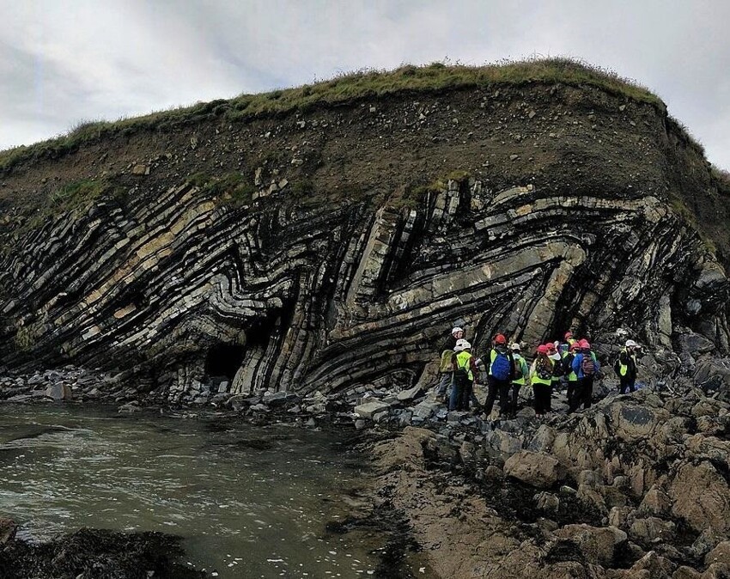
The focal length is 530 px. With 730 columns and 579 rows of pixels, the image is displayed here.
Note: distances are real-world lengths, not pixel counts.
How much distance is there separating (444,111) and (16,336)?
1606cm

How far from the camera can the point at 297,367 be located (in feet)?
50.5

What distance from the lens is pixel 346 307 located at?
15203 mm

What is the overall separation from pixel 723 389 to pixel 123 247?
16.9 m

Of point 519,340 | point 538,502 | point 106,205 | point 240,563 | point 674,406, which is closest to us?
point 240,563

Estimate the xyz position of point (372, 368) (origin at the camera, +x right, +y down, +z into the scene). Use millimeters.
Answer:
(204, 2194, 14867)

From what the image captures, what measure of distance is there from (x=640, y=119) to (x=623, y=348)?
8618 millimetres

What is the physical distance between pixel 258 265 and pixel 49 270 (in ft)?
23.9

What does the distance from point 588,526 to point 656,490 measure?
4.58 feet

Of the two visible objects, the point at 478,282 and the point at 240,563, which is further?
the point at 478,282

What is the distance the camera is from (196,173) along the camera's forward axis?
1845 centimetres

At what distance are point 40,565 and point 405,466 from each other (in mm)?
5117

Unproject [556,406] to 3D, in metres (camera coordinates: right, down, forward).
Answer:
(4.52, 2.78, 12.61)

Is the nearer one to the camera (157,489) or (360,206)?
(157,489)

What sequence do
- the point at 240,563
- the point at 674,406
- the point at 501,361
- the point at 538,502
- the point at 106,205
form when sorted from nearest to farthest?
the point at 240,563, the point at 538,502, the point at 674,406, the point at 501,361, the point at 106,205

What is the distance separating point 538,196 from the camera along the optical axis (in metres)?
15.7

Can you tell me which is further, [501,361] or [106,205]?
[106,205]

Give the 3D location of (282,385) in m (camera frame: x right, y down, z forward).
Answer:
(-2.35, 2.74, 15.25)

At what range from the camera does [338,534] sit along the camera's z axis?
6152 millimetres

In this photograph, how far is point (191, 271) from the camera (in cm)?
1634

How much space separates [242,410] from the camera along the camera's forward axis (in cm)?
1357

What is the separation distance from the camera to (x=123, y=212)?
698 inches

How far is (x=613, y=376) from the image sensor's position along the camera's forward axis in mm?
14422
